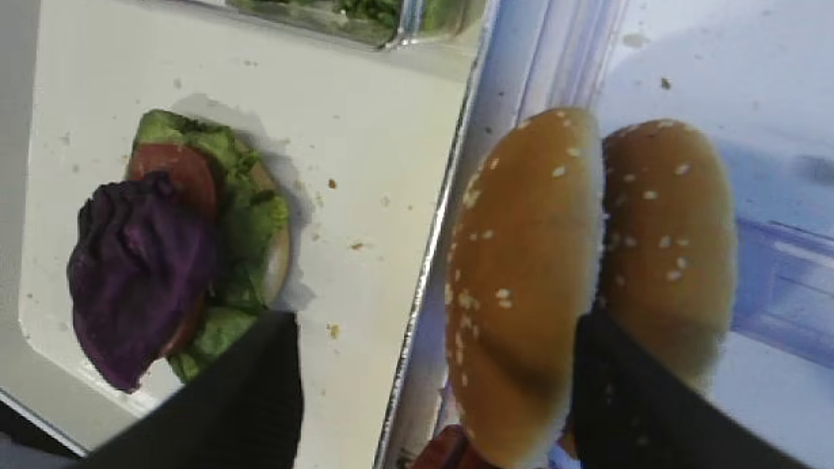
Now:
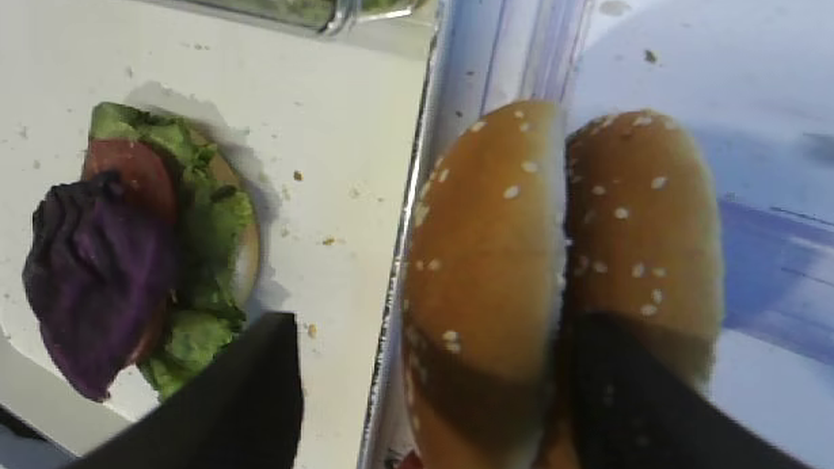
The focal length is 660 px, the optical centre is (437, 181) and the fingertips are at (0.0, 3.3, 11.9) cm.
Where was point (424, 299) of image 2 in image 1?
[478, 265]
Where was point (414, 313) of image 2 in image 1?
[468, 278]
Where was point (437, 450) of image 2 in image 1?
[483, 403]
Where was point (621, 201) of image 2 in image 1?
[649, 185]
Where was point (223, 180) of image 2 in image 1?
[262, 185]
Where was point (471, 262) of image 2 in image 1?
[522, 230]
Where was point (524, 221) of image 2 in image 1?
[570, 195]
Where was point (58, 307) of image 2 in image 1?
[101, 297]
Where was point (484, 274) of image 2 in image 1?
[535, 240]
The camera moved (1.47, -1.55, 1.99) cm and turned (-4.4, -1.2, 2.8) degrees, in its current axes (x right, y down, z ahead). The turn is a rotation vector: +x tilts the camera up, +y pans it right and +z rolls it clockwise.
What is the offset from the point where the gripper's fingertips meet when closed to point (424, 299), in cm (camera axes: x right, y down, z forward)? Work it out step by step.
Same point in image 1: (478, 265)
Lens distortion: small
With the camera's turn undone = (478, 265) rotated by (4.4, 1.2, -2.8) degrees = (494, 212)
Parallax in y = 212 - 299 = -87 px
Pixels from centre = 212 - 181 = 31 px
Depth = (focal length * move down - pixels from centre * move ahead) / parallax = (660 * (-1.55) - 31 * 1.99) / (-87) = (-1023 - 61.69) / (-87) = -1084.69 / (-87) = 12.5 cm
Right of the camera = (x - centre x) * depth / focal length = (424 - 437) * 12.5 / 660 = -0.2 cm
Down from the camera = (y - centre y) * depth / focal length = (299 - 181) * 12.5 / 660 = 2.2 cm
Offset = (right, down, depth) - fingertips = (-0.2, 2.2, 12.5) - (0.0, 3.3, 11.9) = (-0.2, -1.1, 0.6) cm
Between the fingers? maybe
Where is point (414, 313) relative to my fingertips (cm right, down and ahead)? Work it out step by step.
Same point in image 1: (468, 278)
Lens distortion: small
With the camera's turn undone = (468, 278) rotated by (4.4, 1.2, -2.8) degrees = (485, 225)
Parallax in y = 225 - 313 = -88 px
Pixels from centre = 225 - 181 = 44 px
Depth = (focal length * move down - pixels from centre * move ahead) / parallax = (660 * (-1.55) - 44 * 1.99) / (-88) = (-1023 - 87.56) / (-88) = -1110.56 / (-88) = 12.6 cm
Right of the camera = (x - centre x) * depth / focal length = (414 - 437) * 12.6 / 660 = -0.4 cm
Down from the camera = (y - centre y) * depth / focal length = (313 - 181) * 12.6 / 660 = 2.5 cm
Offset = (right, down, depth) - fingertips = (-0.4, 2.5, 12.6) - (0.0, 3.3, 11.9) = (-0.4, -0.8, 0.7) cm
Between the fingers? maybe
